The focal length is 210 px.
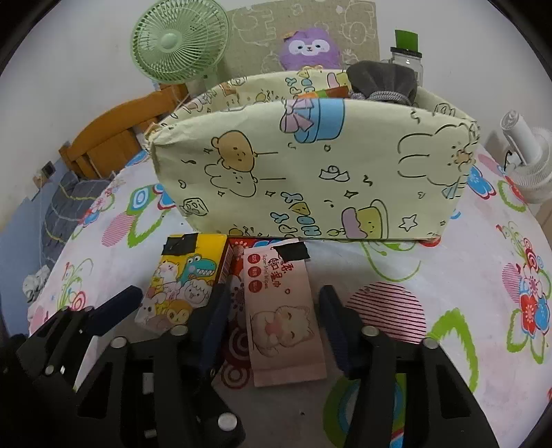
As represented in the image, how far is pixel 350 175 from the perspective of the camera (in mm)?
101

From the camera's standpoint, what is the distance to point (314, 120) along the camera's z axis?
0.267 feet

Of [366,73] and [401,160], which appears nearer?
[401,160]

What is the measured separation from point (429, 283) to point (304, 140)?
0.407ft

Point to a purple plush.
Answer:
(310, 47)

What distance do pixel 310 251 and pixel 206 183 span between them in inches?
3.31

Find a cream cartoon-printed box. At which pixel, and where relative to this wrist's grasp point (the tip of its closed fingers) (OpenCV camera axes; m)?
(310, 172), offset (0.017, -0.069, -0.026)

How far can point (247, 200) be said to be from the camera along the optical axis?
12.8 centimetres

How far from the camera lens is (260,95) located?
7.83 inches

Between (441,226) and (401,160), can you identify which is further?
(441,226)

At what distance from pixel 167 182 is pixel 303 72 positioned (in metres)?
0.177

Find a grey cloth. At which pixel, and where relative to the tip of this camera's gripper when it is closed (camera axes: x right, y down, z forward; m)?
[382, 82], offset (0.079, -0.150, -0.018)

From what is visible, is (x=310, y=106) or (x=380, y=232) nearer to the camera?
(x=310, y=106)

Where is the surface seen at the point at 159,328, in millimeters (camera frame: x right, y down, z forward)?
(-75, 60, 114)

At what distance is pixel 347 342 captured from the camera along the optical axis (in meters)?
0.070

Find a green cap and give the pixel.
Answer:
(406, 40)

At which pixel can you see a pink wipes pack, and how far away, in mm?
(282, 310), 115 mm

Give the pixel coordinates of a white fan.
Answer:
[527,154]

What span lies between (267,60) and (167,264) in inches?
22.75

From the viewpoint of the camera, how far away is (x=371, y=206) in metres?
0.114

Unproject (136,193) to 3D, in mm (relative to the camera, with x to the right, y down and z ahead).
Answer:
(-202, -62, 258)

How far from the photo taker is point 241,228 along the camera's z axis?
0.152 meters

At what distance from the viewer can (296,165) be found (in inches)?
4.01
